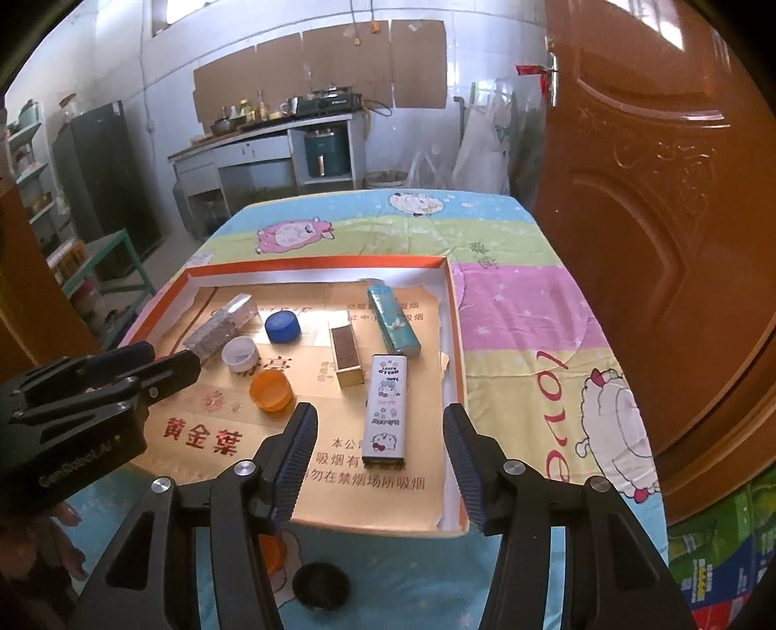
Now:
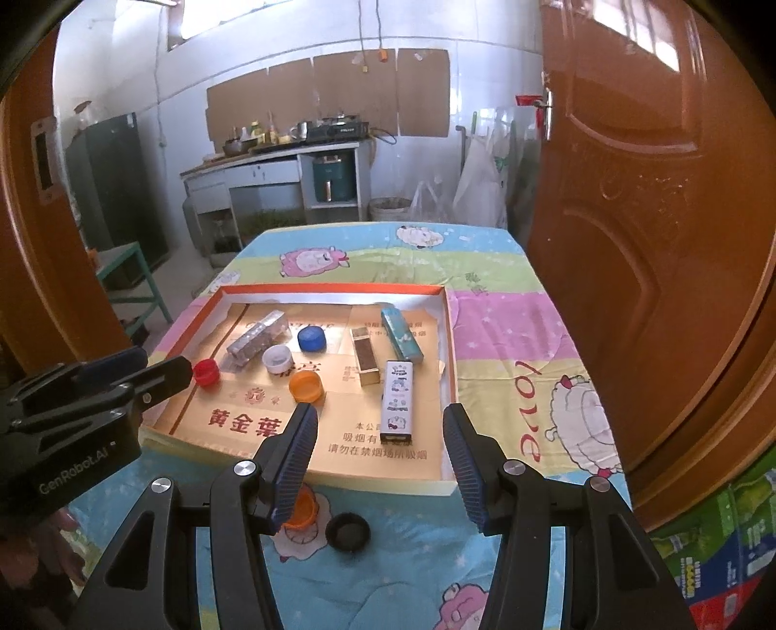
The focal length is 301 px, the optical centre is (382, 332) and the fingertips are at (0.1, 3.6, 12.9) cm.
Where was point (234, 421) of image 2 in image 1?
[190, 434]
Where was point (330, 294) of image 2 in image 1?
[308, 271]
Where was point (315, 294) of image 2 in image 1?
[290, 271]
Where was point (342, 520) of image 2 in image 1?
[313, 569]
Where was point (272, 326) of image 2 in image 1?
[236, 313]
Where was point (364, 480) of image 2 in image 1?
[343, 515]
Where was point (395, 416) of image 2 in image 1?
[382, 432]
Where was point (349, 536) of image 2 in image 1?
[323, 589]
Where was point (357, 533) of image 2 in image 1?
[333, 586]
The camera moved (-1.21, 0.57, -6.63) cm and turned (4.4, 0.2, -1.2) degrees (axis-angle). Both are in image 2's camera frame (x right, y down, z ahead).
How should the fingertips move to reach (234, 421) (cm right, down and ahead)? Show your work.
Same point in image 1: (190, 434)
Lens distortion: too large to triangulate
Depth by eye ≈ 24.4 cm
Right of the camera ≈ -13.7 cm
Down from the camera ≈ 8.3 cm
Offset = (right, down, depth) − fingertips = (-13.7, 8.3, 24.4) − (0.1, 3.6, 12.9) = (-13.8, 4.7, 11.5) cm
Would closing now pinch that exact spot? no
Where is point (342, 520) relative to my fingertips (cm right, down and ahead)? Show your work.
Same point in image 1: (313, 569)
Lens distortion: too large to triangulate
Depth by eye ≈ 17.3 cm
Right of the camera ≈ -2.7 cm
Down from the camera ≈ 12.7 cm
Offset = (right, down, depth) − fingertips = (-2.7, 12.7, 17.3) − (0.1, 3.6, 12.9) = (-2.8, 9.1, 4.4) cm
Would closing now pinch that exact spot? no
